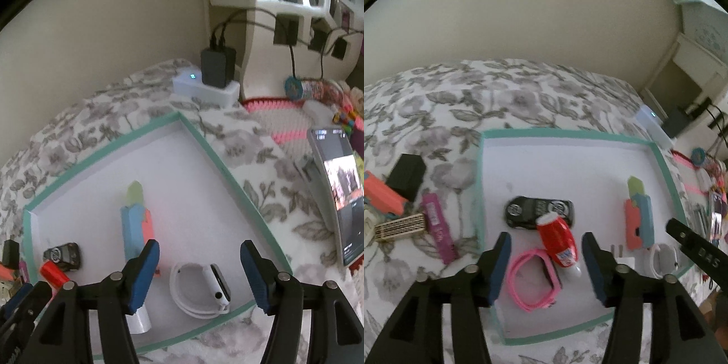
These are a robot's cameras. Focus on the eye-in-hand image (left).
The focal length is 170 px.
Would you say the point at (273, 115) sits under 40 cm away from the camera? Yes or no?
yes

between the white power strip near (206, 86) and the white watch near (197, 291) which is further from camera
The white power strip, it's more distant.

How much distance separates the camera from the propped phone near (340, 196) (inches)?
Its depth is about 4.8 in.

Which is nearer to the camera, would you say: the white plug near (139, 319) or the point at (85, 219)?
The white plug near (139, 319) is closer.

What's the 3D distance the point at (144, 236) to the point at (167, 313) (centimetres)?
I'd say 8.2 cm.

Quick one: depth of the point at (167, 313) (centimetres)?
Close to 13.2 cm.

